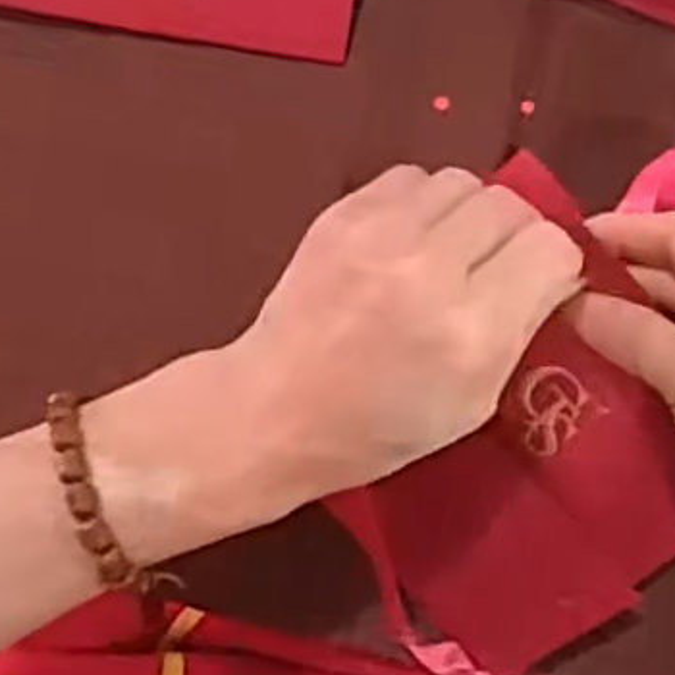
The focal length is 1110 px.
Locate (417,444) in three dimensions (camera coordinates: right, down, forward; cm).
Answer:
(2.3, 3.0, 31.3)

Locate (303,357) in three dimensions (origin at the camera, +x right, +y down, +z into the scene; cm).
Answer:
(-0.8, 0.5, 30.6)

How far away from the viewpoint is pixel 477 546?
0.39 m

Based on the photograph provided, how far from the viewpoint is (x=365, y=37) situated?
399 mm

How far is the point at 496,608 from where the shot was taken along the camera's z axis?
40.0cm

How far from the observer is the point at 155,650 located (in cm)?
45.3

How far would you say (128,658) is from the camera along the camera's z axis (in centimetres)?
45.0

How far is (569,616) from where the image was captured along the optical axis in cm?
39.6

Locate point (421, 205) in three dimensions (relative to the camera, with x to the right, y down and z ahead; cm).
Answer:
(2.4, -3.8, 31.2)

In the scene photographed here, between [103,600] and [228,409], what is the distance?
0.576ft

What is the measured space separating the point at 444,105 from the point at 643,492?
0.15m

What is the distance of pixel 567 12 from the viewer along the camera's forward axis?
0.40 metres

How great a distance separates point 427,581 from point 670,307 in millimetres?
133

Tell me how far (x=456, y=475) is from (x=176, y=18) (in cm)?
19.0

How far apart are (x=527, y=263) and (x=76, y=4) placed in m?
0.20

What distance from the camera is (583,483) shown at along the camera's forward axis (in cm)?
37.5

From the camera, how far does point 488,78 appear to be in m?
0.40
